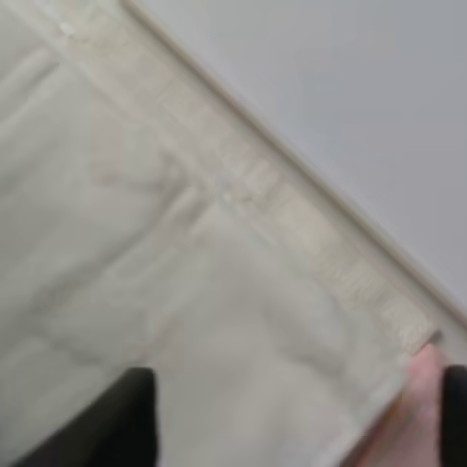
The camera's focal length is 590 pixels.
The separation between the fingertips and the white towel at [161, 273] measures 8.9 centimeters.
